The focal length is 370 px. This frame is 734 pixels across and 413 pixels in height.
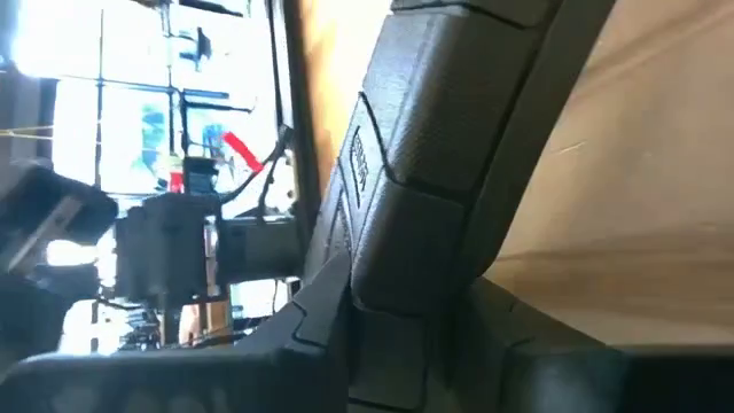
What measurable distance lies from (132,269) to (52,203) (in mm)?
69

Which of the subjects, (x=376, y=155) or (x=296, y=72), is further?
(x=296, y=72)

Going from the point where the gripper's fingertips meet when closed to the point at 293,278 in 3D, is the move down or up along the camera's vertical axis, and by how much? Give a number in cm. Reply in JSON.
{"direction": "down", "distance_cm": 4.6}

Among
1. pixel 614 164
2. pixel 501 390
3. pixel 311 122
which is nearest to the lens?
pixel 501 390

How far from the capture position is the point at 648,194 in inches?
4.25

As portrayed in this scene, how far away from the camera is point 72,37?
304.2 centimetres

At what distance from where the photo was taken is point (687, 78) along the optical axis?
0.10 m

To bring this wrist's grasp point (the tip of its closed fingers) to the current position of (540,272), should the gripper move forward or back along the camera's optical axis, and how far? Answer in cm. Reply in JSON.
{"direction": "forward", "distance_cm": 3.1}

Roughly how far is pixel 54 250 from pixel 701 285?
0.980 feet

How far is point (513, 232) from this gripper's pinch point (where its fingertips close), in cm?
6.6

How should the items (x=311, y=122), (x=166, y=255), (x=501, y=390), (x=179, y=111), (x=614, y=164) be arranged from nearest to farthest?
(x=501, y=390), (x=614, y=164), (x=166, y=255), (x=311, y=122), (x=179, y=111)

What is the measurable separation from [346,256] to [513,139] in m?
0.05

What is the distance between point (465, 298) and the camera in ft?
0.26

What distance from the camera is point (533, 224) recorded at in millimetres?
143

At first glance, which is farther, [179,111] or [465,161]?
[179,111]

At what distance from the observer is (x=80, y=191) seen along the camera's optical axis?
22.7 centimetres

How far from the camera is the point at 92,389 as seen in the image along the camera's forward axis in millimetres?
34

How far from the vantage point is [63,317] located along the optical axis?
0.701 ft

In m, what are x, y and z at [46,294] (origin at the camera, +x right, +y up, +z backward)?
(-0.181, -0.049, -0.208)

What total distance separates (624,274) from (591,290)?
0.50 inches

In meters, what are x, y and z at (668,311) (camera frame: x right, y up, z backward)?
(0.086, -0.029, -0.105)

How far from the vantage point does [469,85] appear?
66 millimetres

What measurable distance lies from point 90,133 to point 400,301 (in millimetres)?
3794

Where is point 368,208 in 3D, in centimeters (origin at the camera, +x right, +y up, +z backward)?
(0.0, 0.0, -8.0)

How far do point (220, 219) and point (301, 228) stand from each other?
0.07 metres

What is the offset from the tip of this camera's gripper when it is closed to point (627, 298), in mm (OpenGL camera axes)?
(70, -10, -5)

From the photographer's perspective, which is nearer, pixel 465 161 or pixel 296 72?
pixel 465 161
